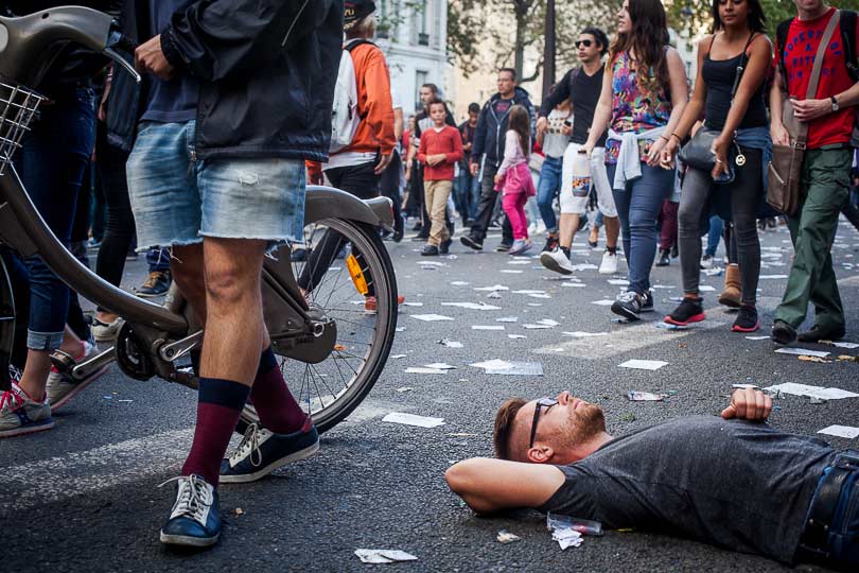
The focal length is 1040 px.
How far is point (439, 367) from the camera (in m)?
5.242
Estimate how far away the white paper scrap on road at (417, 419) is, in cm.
409.4
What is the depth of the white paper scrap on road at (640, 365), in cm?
535.5
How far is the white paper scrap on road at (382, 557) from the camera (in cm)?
266.2
